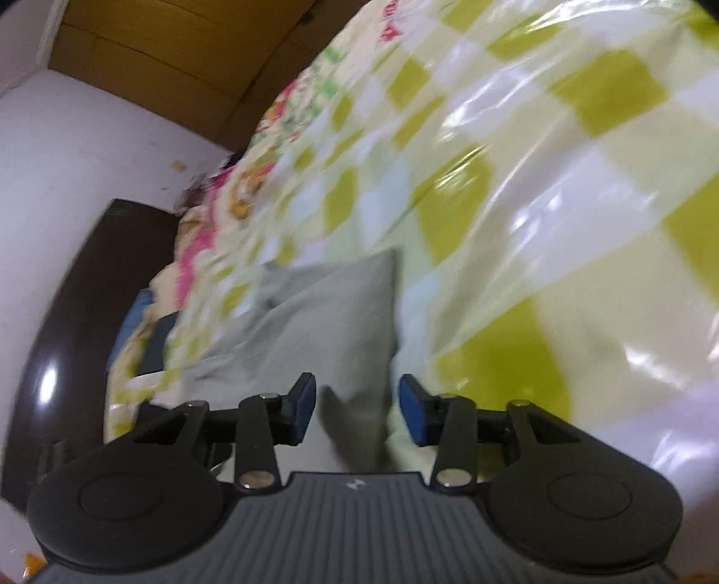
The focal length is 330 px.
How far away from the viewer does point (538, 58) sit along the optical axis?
0.149m

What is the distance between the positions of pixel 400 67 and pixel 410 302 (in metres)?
0.313

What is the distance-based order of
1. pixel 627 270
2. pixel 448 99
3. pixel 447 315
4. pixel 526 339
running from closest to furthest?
1. pixel 627 270
2. pixel 526 339
3. pixel 447 315
4. pixel 448 99

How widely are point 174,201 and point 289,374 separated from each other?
1986mm

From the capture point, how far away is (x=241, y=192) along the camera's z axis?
813 millimetres

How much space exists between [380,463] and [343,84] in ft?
1.777

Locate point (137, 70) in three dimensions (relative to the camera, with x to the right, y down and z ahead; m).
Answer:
(-1.548, -1.634, 1.579)

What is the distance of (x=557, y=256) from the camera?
110 millimetres

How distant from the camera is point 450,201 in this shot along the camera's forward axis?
175mm

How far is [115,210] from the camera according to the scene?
1389mm

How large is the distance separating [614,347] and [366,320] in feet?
0.426

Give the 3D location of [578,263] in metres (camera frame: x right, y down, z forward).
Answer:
(0.080, -0.013, 0.101)

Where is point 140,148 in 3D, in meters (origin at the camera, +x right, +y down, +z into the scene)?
(-1.439, -1.018, 1.746)

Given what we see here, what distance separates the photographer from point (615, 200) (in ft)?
0.308

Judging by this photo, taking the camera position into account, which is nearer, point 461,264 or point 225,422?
point 225,422

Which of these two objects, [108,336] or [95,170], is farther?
[95,170]

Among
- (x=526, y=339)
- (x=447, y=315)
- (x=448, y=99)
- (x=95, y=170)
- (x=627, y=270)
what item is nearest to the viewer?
(x=627, y=270)

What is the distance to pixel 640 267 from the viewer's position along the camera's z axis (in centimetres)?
7.8

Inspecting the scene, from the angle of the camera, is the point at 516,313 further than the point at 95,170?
No

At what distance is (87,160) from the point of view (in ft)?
4.677

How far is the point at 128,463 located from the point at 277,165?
0.609m

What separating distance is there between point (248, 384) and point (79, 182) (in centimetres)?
198.0

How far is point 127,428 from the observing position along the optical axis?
74.7 cm
